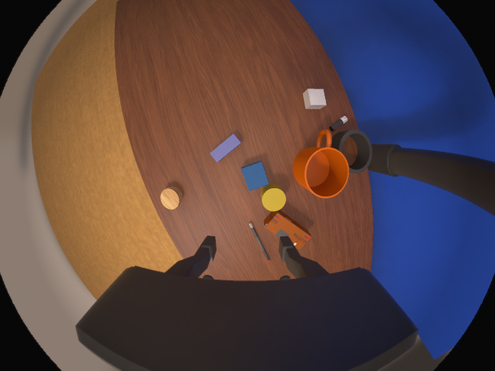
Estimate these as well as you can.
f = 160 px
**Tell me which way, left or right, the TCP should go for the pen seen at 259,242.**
For the pen seen at 259,242, it's right.

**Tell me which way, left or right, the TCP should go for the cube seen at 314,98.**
For the cube seen at 314,98, it's right.

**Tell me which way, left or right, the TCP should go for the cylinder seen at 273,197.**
For the cylinder seen at 273,197, it's right.

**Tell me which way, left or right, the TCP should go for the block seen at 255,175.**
For the block seen at 255,175, it's right.

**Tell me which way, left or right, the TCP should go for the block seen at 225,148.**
For the block seen at 225,148, it's left.

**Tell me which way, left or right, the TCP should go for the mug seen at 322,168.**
For the mug seen at 322,168, it's right.

